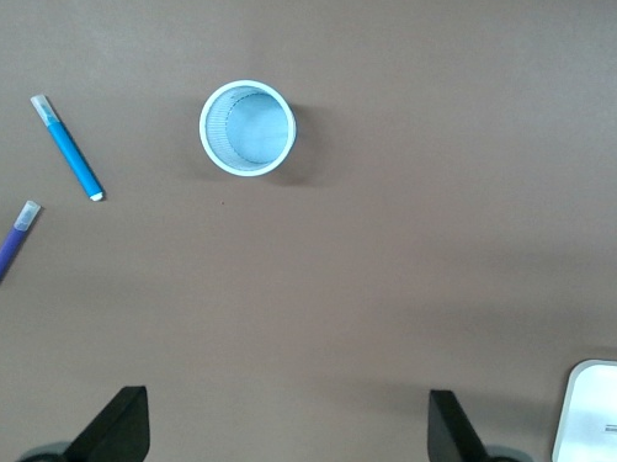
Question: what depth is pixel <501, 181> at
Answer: 54.5 cm

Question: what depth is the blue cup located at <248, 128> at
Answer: 54.7 cm

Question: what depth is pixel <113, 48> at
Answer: 54.2 cm

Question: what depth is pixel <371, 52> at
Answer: 52.4 cm

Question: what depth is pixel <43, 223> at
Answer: 59.1 cm

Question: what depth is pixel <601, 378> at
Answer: 57.4 cm

